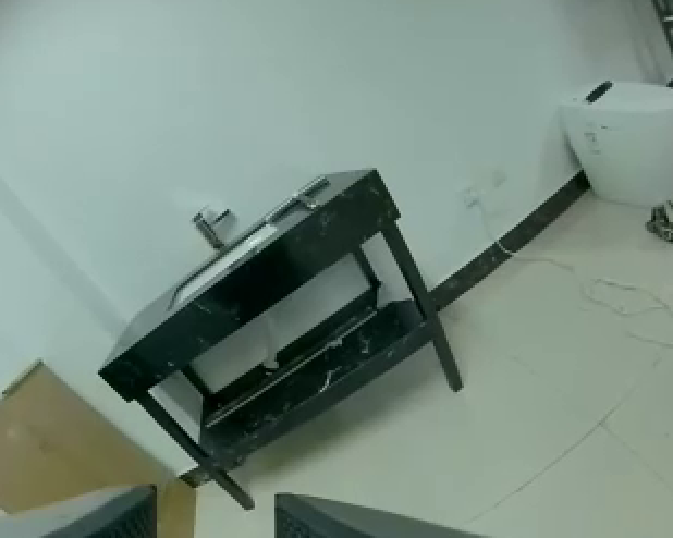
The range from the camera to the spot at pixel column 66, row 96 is 1.0 m.
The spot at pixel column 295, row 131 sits 1.3 m from the camera.
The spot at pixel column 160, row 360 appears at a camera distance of 0.8 m.
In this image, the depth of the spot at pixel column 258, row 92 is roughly 1.2 m.
